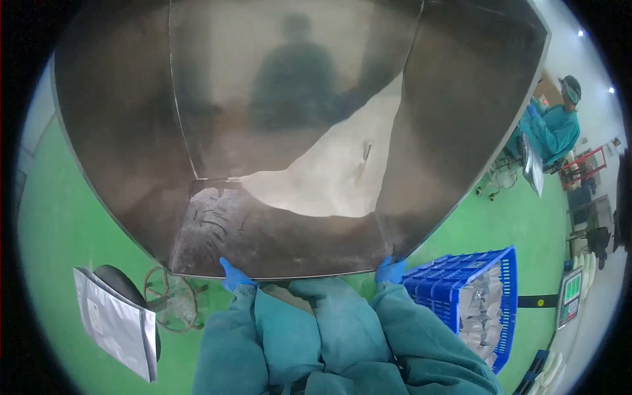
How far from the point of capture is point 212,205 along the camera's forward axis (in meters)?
0.645

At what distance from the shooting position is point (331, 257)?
1.980ft

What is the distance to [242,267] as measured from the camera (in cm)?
52.4

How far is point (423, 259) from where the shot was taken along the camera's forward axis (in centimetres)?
106.4

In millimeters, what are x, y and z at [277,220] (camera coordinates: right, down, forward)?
(-155, 65, 666)

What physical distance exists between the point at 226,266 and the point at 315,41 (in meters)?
1.036

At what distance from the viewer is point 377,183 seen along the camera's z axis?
69.7cm

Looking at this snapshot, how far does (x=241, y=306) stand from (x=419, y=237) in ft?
1.676

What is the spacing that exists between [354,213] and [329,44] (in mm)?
805

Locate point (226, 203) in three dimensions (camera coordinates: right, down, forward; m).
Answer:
(-0.347, 0.009, 0.664)

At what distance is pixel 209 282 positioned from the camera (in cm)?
68.4

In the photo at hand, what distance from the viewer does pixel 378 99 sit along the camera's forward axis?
0.576 m

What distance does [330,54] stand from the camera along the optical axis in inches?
31.09

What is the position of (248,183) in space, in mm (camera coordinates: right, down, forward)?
(-294, -67, 749)

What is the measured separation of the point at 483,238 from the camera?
3.975 feet

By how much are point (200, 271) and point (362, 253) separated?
0.507 meters
